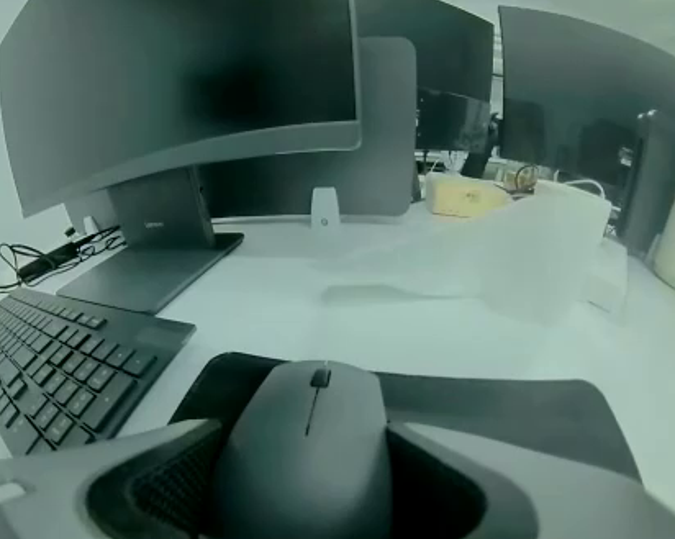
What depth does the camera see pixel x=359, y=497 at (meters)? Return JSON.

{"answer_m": 0.07}

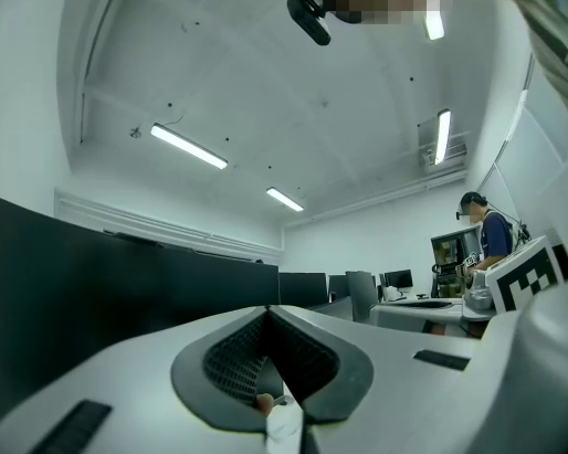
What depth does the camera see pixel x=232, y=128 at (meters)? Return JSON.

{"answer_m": 2.33}

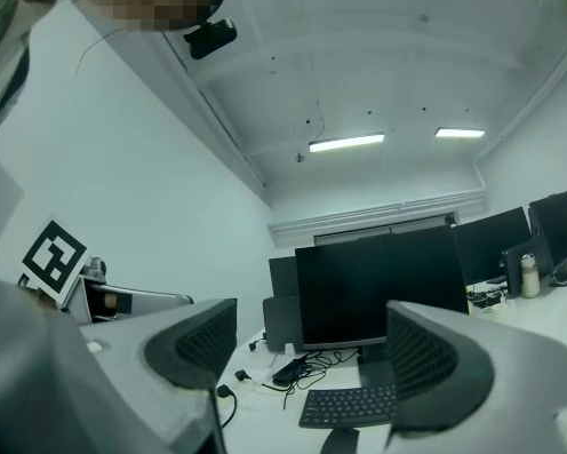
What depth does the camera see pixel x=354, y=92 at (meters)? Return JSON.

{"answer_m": 2.01}

